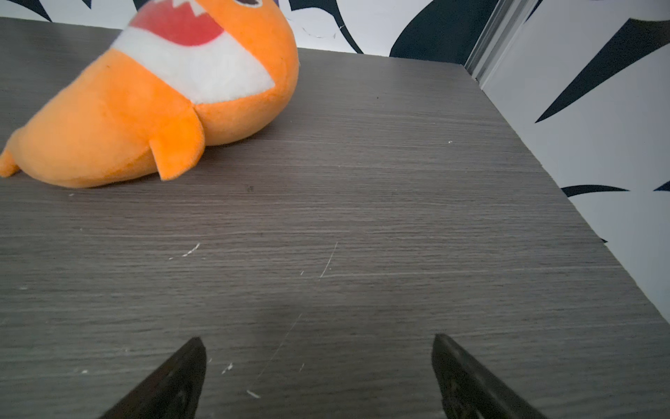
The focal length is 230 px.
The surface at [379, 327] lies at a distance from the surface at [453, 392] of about 64 millimetres.
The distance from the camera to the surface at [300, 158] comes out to 216 millimetres.
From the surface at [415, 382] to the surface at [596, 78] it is 378 millimetres.
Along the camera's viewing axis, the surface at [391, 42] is 387 millimetres out.
